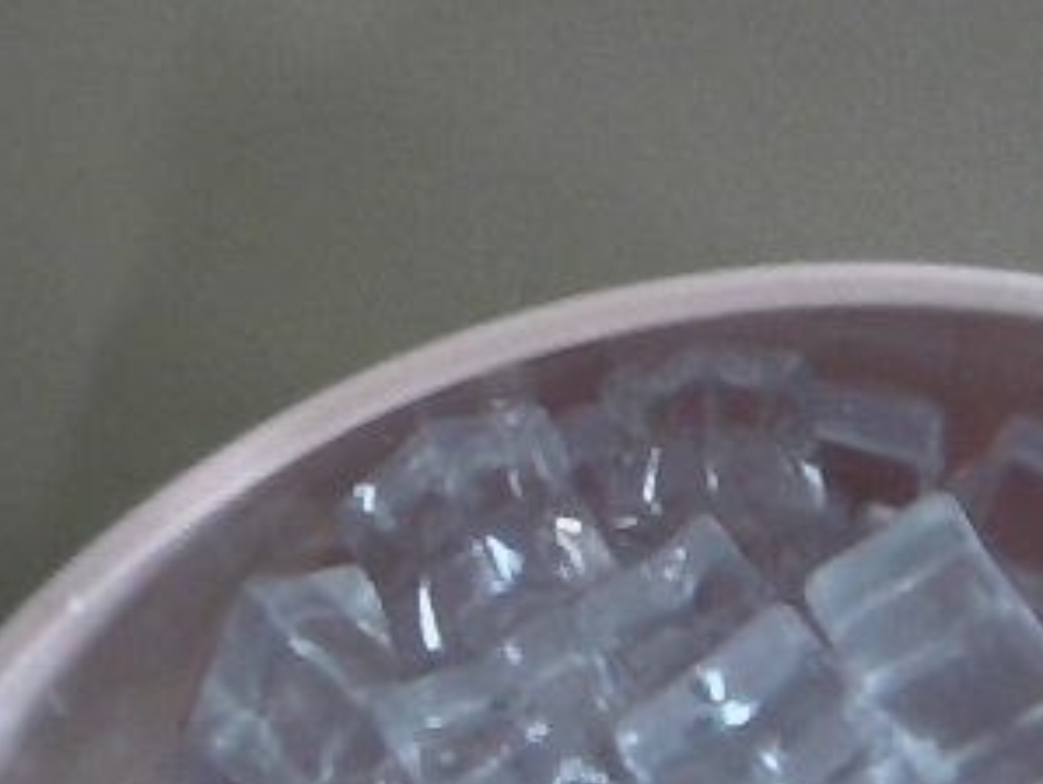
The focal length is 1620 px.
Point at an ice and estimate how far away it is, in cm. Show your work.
Position in the image: (918, 607)
Opposite edges: (882, 709), (1028, 612)
Span in pixels = √((1028 - 882)² + (709 - 612)²) = 175 px
Real span ≈ 1.8 cm
Distance = focal length · real span / span in pixels = 1620 · 1.8 / 175 = 16.7 cm
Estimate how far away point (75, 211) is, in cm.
23.4
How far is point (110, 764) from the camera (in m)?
0.187
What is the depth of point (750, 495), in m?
0.182
